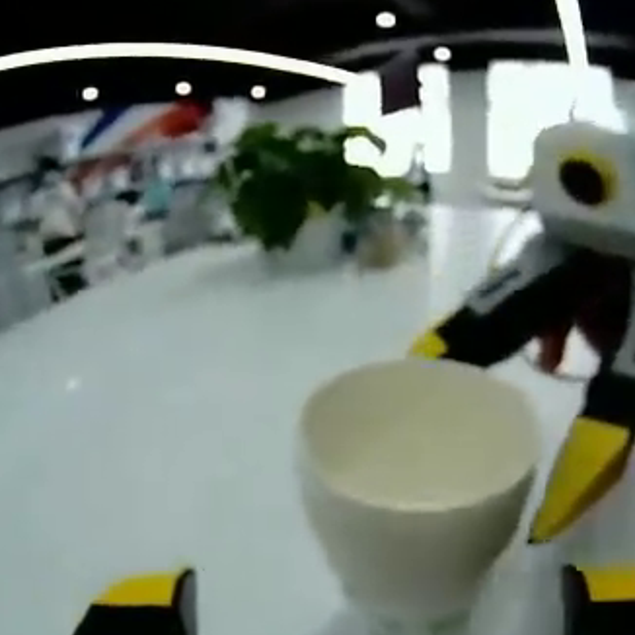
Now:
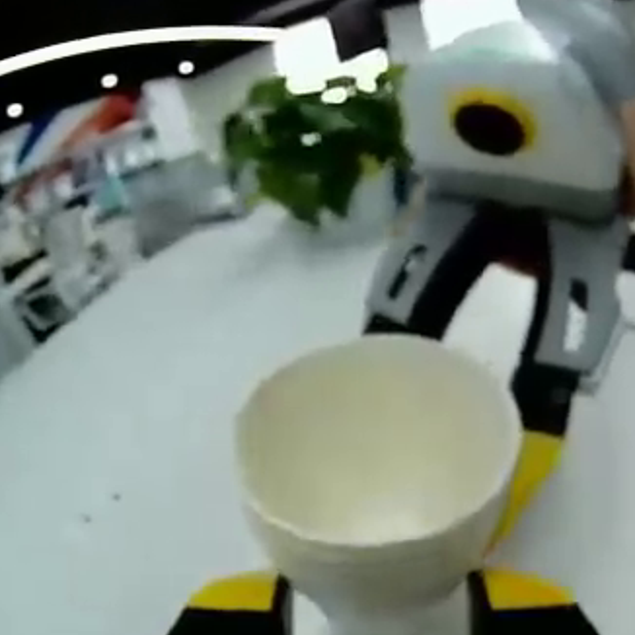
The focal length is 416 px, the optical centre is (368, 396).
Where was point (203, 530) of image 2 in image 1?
[65, 426]
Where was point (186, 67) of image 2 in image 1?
[258, 91]
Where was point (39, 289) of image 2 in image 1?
[72, 267]
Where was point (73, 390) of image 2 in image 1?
[48, 342]
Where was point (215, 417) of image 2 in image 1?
[114, 370]
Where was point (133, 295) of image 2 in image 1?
[126, 286]
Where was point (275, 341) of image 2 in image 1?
[182, 332]
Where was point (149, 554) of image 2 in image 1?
[32, 434]
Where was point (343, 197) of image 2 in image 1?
[289, 234]
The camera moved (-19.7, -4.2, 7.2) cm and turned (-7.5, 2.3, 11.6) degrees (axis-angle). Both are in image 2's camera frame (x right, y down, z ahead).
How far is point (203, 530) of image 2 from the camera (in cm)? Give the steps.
Same point in image 1: (65, 426)
Lens distortion: too large to triangulate
Depth by eye ≈ 25.5 cm
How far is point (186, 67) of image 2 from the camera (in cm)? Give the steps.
Same point in image 1: (258, 91)
Lens distortion: too large to triangulate
Depth by eye ≈ 433.3 cm
